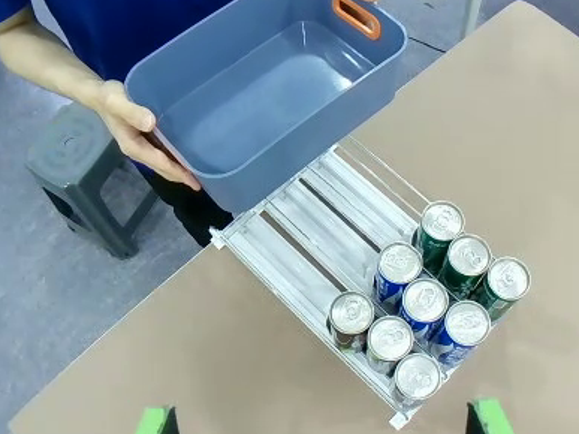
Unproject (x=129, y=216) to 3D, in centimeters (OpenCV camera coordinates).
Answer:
(-56.0, -0.6, 183.2)

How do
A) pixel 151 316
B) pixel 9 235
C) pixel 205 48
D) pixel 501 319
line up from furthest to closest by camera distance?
pixel 9 235, pixel 151 316, pixel 501 319, pixel 205 48

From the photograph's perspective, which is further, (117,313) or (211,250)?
(117,313)

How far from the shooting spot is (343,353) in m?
0.701

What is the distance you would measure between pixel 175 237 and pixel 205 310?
1.098 meters

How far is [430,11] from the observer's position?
2.171 m

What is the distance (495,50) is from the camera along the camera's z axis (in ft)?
2.929

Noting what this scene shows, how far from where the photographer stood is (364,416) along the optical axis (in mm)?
667

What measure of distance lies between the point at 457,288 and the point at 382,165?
0.253 m

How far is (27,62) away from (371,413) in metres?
0.640

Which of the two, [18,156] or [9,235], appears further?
[18,156]

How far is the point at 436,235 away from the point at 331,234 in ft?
0.838

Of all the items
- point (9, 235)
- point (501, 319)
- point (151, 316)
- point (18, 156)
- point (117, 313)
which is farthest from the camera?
point (18, 156)

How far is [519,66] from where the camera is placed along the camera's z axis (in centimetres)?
87.3

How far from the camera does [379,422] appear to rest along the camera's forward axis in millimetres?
661

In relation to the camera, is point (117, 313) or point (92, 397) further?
point (117, 313)

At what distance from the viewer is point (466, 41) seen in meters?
0.907

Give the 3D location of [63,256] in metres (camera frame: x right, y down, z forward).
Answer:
(-0.814, 0.134, 1.822)

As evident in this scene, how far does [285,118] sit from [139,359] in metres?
0.394

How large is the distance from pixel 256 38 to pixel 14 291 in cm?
156.4

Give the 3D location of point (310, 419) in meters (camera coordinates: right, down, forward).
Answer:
(0.025, 0.266, 0.674)

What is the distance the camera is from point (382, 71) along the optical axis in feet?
1.779

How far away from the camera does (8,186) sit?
1.983 metres
